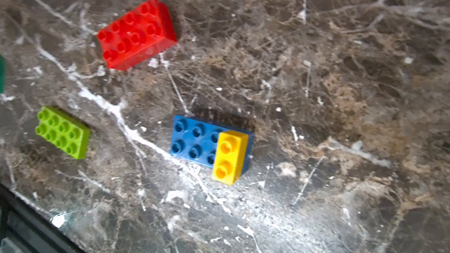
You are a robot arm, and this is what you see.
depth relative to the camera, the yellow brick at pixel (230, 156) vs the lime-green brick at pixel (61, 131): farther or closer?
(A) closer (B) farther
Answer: (A)
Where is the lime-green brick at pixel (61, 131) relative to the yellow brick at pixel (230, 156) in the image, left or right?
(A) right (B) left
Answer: (B)
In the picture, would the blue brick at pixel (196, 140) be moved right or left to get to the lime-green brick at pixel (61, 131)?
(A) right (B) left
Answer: (B)
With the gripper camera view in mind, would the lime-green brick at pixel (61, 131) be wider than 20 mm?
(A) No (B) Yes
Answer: (B)
